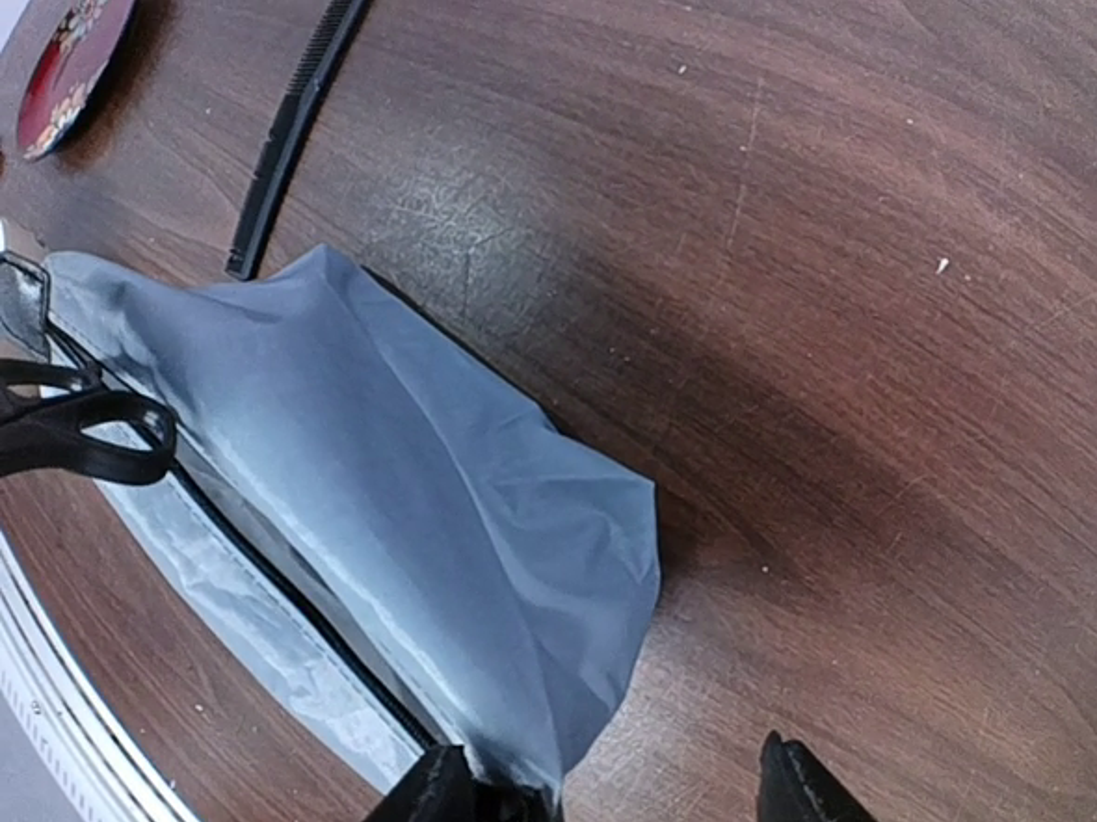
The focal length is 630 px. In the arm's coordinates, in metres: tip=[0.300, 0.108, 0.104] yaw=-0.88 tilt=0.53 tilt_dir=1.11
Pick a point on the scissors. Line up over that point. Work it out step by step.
Scissors: at (67, 404)
Going straight down, the gripper lands at: (687, 637)
Error right in the image ~ -0.101 m
Error up in the image ~ 0.064 m
Image right, in the arm's axes = (cos(yaw), sin(yaw)) = (cos(-0.88), sin(-0.88)) = (0.637, -0.771)
Image up, in the arm's axes = (-sin(yaw), cos(yaw)) = (0.771, 0.637)
Move = error right * image right + error up * image up = -0.101 * (0.637, -0.771) + 0.064 * (0.771, 0.637) = (-0.015, 0.119) m
Goal = tip + move = (0.300, 0.108) + (-0.015, 0.119) = (0.285, 0.227) m
Distance to move = sqrt((-0.015)**2 + 0.119**2) = 0.120 m
Lined up to begin with (within 0.02 m)? 0.120 >= 0.02, so no
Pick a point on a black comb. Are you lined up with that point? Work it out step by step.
Black comb: at (266, 192)
Going straight down, the gripper lands at: (687, 637)
Error right in the image ~ -0.169 m
Error up in the image ~ 0.172 m
Image right, in the arm's axes = (cos(yaw), sin(yaw)) = (cos(-0.88), sin(-0.88)) = (0.637, -0.771)
Image up, in the arm's axes = (-sin(yaw), cos(yaw)) = (0.771, 0.637)
Move = error right * image right + error up * image up = -0.169 * (0.637, -0.771) + 0.172 * (0.771, 0.637) = (0.025, 0.240) m
Goal = tip + move = (0.300, 0.108) + (0.025, 0.240) = (0.325, 0.348) m
Distance to move = sqrt(0.025**2 + 0.240**2) = 0.241 m
Lined up (within 0.02 m)? 0.241 >= 0.02, so no
